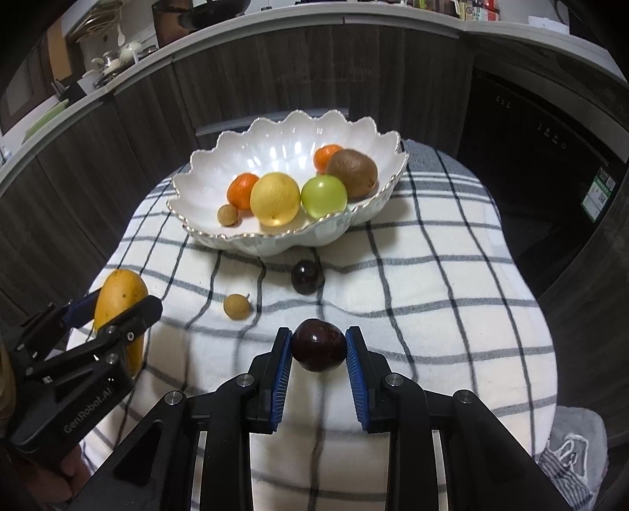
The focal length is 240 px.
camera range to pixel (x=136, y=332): 10.8 centimeters
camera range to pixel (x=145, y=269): 25.4 centimeters
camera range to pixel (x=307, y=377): 17.1 centimeters
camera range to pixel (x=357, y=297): 21.0 centimeters
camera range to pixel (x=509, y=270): 20.7 centimeters
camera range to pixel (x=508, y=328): 17.1 centimeters
